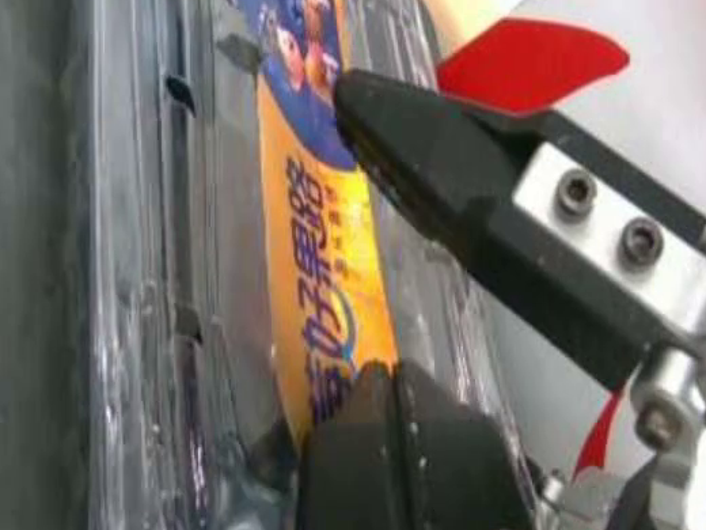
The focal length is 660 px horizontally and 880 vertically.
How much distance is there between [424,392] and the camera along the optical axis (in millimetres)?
122

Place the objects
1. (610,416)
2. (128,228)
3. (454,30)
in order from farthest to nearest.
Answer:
(454,30)
(610,416)
(128,228)

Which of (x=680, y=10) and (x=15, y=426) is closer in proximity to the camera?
(x=15, y=426)

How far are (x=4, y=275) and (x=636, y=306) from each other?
100mm

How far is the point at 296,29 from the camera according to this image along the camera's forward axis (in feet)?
0.539

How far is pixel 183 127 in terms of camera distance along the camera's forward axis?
132 mm

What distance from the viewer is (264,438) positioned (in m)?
0.121

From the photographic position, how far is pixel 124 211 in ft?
0.397

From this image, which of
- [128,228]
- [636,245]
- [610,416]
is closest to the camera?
[636,245]

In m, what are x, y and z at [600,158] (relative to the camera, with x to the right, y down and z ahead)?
(0.041, -0.013, 0.112)

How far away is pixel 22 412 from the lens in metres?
0.104

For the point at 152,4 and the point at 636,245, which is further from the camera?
the point at 152,4

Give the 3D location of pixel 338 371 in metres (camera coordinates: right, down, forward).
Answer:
(-0.003, 0.016, 0.133)

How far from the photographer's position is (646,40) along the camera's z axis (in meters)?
0.317

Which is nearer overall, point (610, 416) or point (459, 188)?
point (459, 188)

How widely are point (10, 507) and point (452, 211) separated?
0.077 meters

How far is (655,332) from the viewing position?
3.45 inches

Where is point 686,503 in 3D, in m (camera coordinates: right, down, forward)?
(0.045, 0.024, 0.088)

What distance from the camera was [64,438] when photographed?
0.110 meters

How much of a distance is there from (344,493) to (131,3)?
8.5cm

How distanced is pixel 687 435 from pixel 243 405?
0.073 m

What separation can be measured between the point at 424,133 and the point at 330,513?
0.048 meters

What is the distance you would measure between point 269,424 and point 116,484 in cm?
2.9
